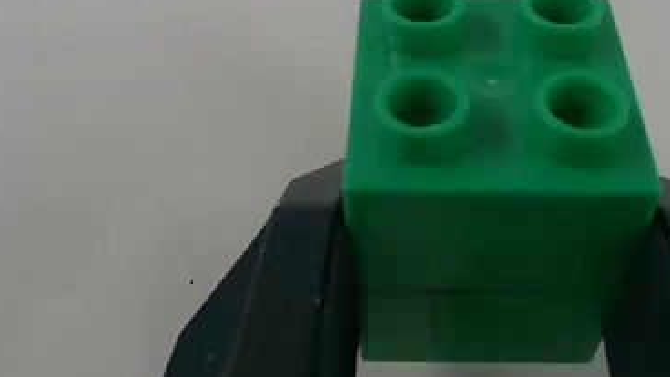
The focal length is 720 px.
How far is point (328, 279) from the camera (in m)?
0.07
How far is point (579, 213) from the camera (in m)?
0.07
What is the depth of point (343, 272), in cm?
7.5
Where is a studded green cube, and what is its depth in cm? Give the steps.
Position in the image: (501, 170)
Edge pixels: (345, 168), (656, 173)
Span in pixels = √((656 − 345)² + (173 − 168)²) = 311 px
True span ≈ 3.2 cm
Depth = focal length × true span ÷ span in pixels = 720 × 3.2 ÷ 311 = 7.4 cm
